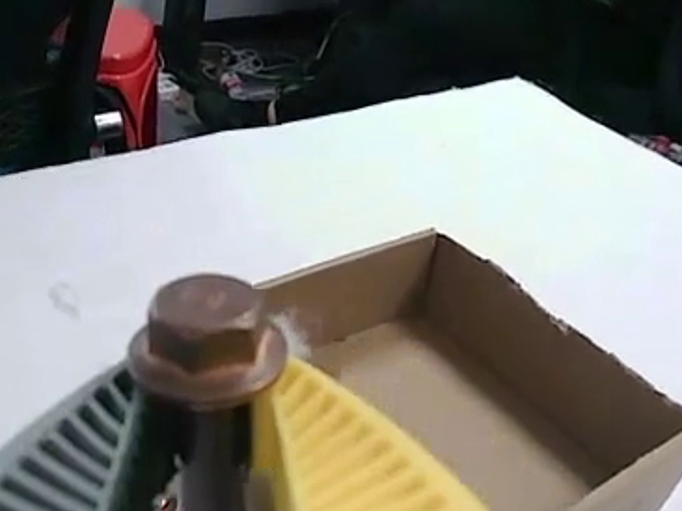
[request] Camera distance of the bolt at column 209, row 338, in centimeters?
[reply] 11
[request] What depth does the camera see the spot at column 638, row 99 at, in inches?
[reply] 64
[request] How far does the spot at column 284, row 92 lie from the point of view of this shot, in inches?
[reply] 80
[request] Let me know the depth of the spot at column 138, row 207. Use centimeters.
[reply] 48
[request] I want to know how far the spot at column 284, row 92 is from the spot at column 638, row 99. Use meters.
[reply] 0.81
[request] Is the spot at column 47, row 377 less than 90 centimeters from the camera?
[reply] Yes
